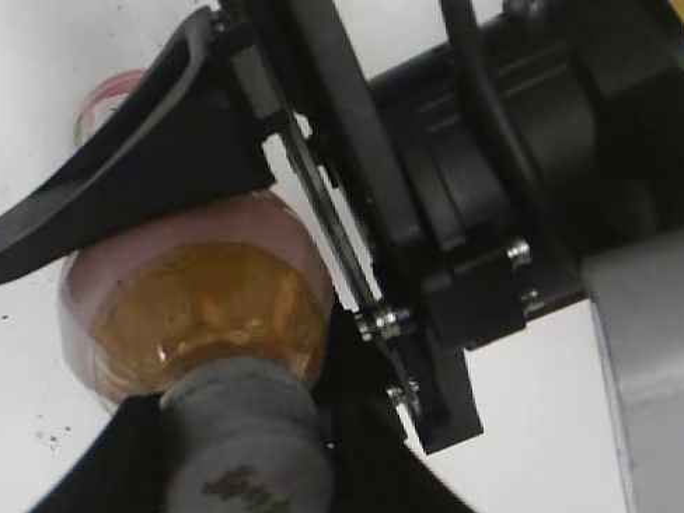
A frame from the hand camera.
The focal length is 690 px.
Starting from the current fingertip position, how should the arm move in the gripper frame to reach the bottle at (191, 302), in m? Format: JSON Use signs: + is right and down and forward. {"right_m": -0.010, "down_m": -0.021, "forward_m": 0.019}
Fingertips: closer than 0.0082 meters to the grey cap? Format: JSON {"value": false}
